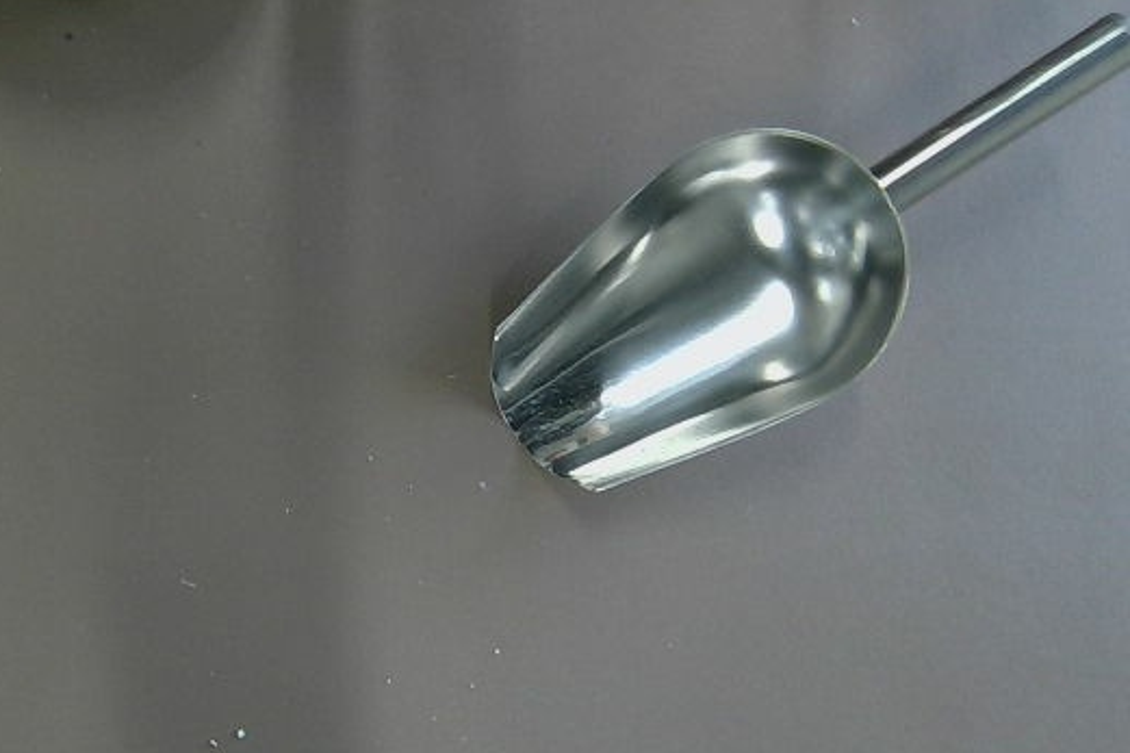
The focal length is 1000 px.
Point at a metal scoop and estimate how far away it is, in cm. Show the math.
Pixel: (742, 287)
Endpoints: (746, 132), (895, 324)
Apparent size = √((895 - 746)² + (324 - 132)²) = 243 px
Real size ≈ 8.2 cm
Distance = focal length × real size / apparent size = 1000 × 8.2 / 243 = 33.7 cm
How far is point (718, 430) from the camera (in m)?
0.355
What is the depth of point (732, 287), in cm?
35.4
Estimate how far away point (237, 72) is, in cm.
38.5
